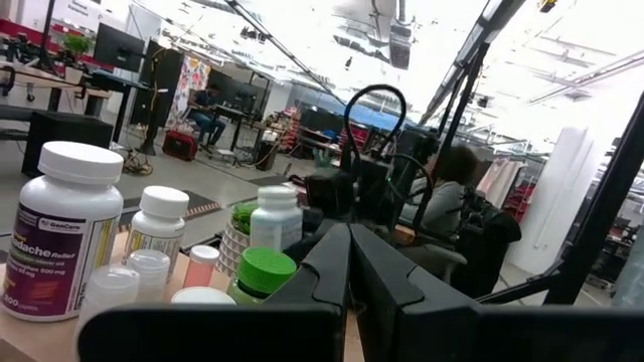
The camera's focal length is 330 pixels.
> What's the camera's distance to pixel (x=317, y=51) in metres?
~5.5 metres.
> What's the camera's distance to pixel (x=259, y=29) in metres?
~5.4 metres.
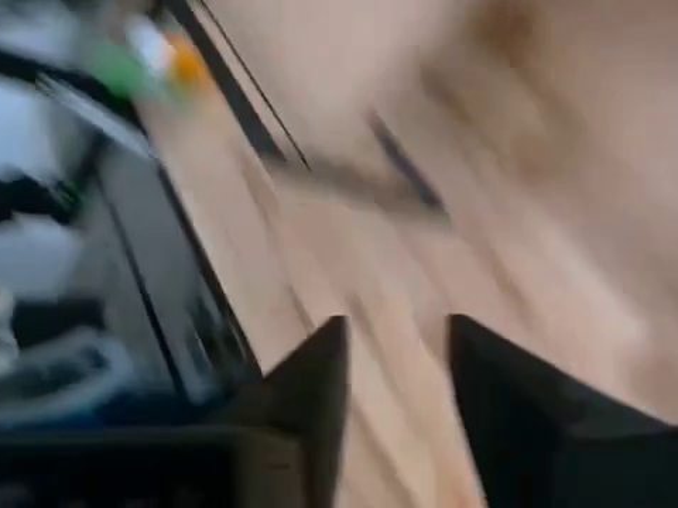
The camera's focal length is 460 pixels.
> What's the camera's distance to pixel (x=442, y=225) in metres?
~0.3 metres.
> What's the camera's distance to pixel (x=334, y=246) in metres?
~0.4 metres.
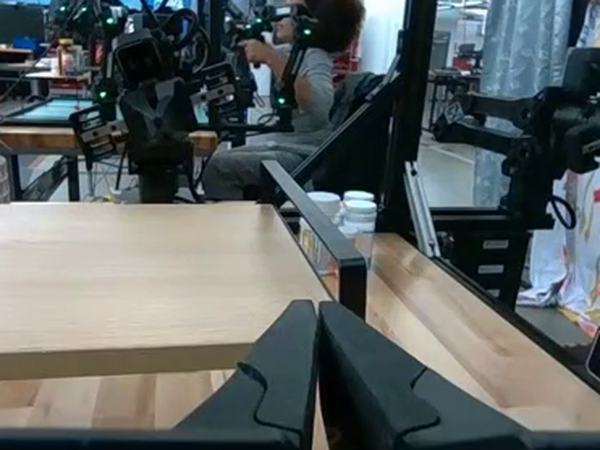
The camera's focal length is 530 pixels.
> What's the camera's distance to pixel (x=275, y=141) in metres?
~1.9 metres.
